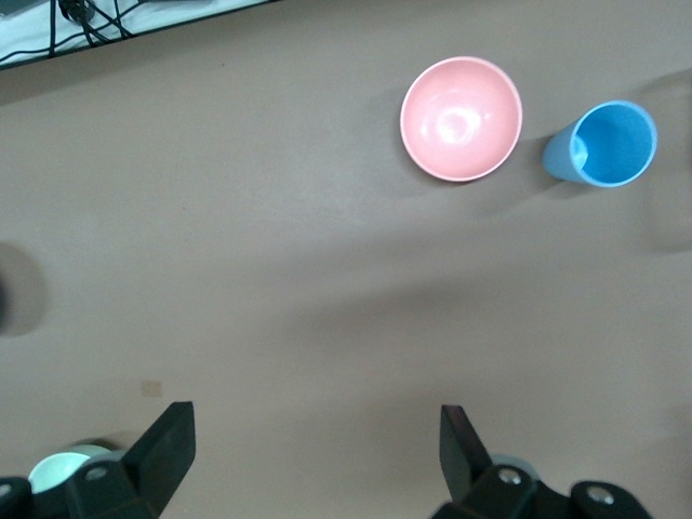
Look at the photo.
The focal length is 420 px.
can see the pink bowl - yes
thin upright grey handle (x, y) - not in frame
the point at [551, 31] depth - 20 inches
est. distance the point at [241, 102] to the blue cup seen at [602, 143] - 17 inches
